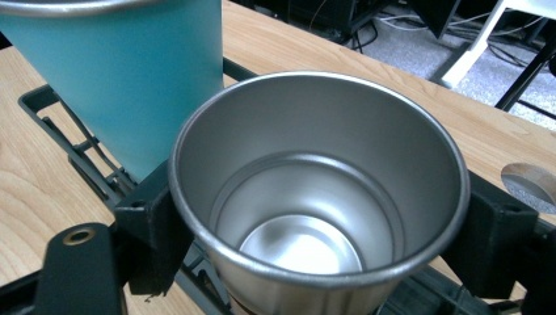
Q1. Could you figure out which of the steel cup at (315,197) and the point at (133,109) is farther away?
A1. I'd go with the steel cup at (315,197).

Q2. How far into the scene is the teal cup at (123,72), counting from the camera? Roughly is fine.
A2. Its depth is about 93 millimeters.

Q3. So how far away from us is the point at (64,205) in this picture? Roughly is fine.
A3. 214 millimeters or so.

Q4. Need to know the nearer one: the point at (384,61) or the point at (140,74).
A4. Closer: the point at (140,74)

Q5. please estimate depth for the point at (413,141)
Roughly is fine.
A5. Around 89 millimeters.

